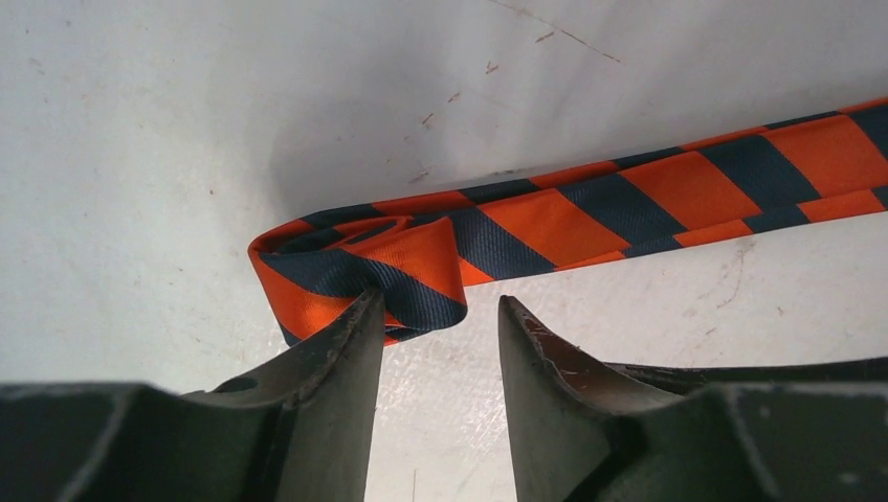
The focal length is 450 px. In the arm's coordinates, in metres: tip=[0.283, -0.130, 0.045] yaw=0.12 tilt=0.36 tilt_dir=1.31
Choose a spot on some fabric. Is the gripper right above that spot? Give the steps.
Fabric: at (791, 173)
Where the gripper would land: (439, 305)
Offset right in the picture: about 0.139 m
Offset up in the picture: about 0.030 m
Picture right, in the arm's axes = (cos(yaw), sin(yaw)) = (cos(0.12), sin(0.12)) = (0.993, 0.120)
Picture up, in the arm's axes = (-sin(yaw), cos(yaw)) = (-0.120, 0.993)
Move = offset right * picture right + offset up * picture up = 0.139 * (0.993, 0.120) + 0.030 * (-0.120, 0.993) = (0.134, 0.046) m
New position = tip + move = (0.283, -0.130) + (0.134, 0.046) = (0.417, -0.084) m
Length of the move = sqrt(0.134^2 + 0.046^2) = 0.142 m
Lined up (within 0.02 m)? 0.142 >= 0.02, so no
